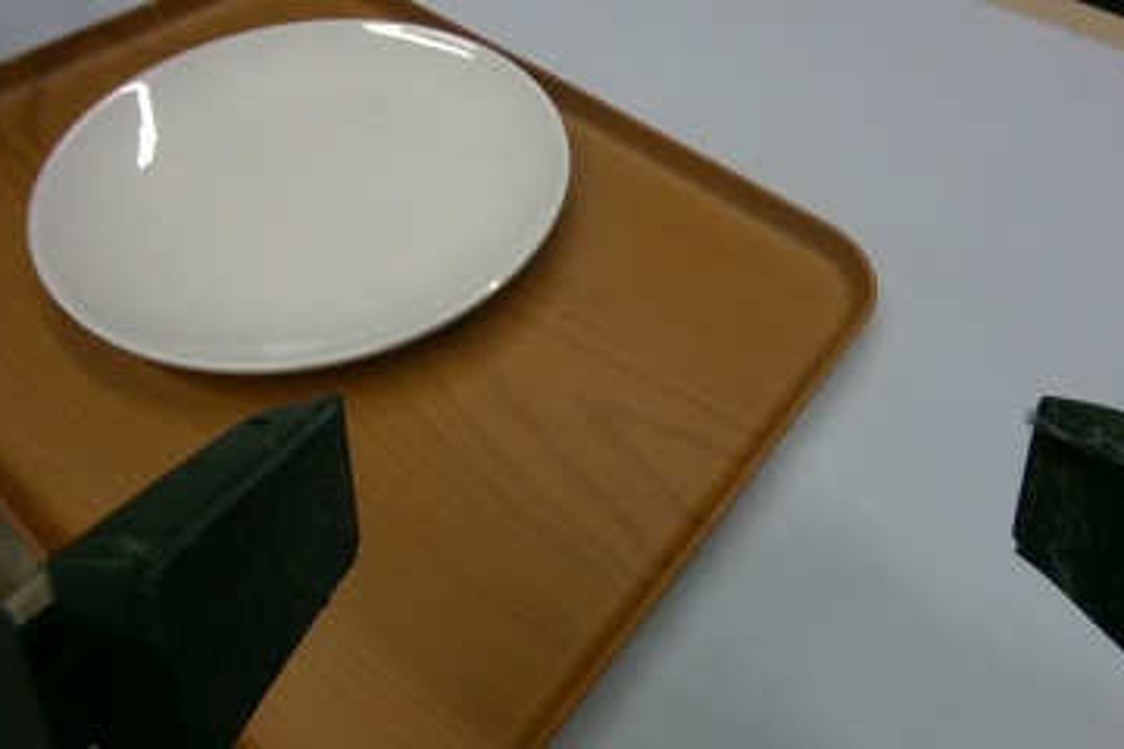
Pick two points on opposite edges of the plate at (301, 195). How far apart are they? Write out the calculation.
Real size ≈ 20.0 cm
Opposite edges: (31, 250), (567, 143)
Size in the image = √((567 - 31)² + (250 - 143)²) = 547 px
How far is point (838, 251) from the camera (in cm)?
27.4
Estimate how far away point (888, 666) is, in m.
0.195
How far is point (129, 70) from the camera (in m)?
0.328
